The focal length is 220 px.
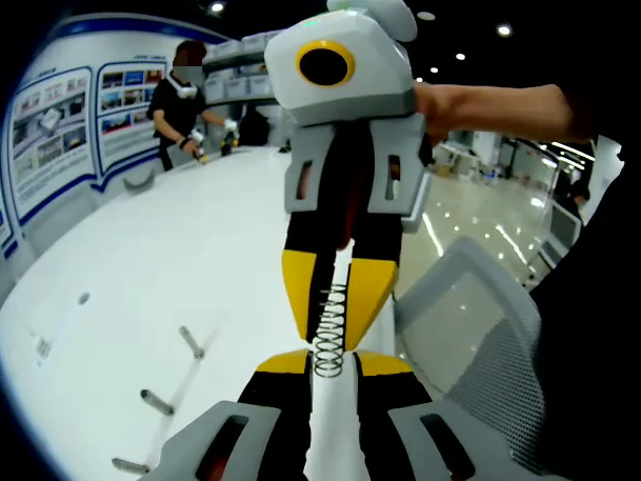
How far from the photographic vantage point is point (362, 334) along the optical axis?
0.314 ft

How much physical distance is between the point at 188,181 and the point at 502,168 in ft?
22.78

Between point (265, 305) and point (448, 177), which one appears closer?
point (265, 305)

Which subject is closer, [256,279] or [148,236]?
[256,279]

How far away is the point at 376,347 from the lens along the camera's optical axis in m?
0.27

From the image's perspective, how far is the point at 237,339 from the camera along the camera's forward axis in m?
0.27

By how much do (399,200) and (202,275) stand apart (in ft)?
1.24

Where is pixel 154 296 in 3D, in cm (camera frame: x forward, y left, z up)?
(30.4, 29.4, -9.5)

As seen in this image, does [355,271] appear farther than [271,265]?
No

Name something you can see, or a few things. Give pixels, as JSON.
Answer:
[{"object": "spring", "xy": [328, 331]}]

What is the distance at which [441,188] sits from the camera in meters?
3.75

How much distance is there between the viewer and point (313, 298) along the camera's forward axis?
106 millimetres

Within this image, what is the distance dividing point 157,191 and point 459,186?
5036 mm

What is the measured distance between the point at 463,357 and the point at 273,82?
31.4 cm

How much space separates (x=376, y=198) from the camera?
0.10 m

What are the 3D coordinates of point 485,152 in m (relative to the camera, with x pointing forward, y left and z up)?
(4.493, -4.454, 2.456)

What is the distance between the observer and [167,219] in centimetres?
54.4

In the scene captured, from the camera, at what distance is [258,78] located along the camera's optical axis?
1.86m
